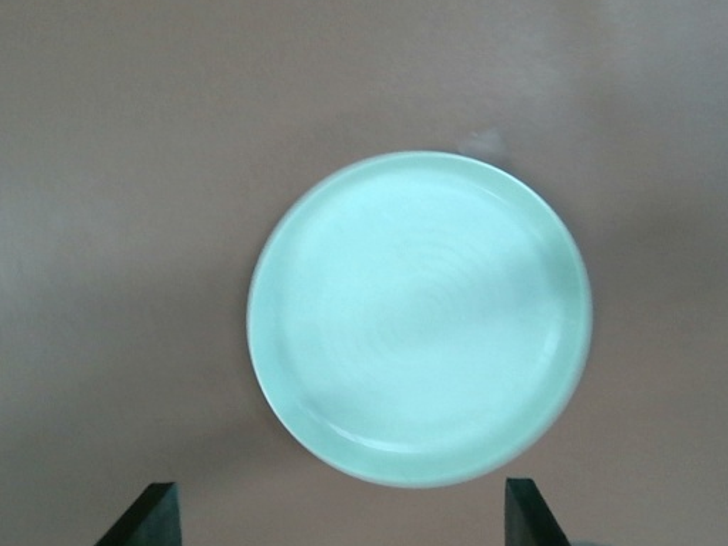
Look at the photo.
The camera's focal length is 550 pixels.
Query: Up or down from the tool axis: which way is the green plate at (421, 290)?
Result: up
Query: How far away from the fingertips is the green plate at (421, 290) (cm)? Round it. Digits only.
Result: 16
